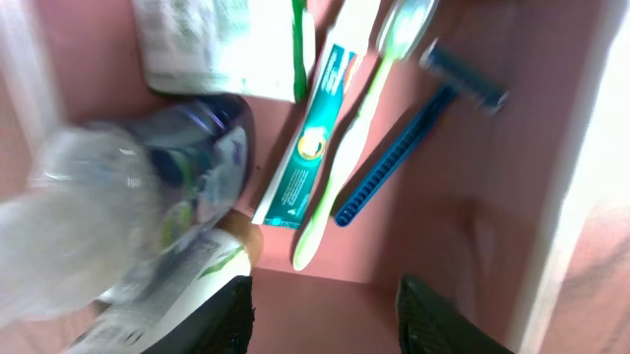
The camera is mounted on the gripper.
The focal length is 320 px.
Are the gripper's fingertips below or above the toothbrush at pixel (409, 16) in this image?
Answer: below
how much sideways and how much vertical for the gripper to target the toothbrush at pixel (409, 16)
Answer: 4.6 cm right, then 7.5 cm up
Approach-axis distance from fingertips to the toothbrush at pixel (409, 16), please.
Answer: 10.4 cm
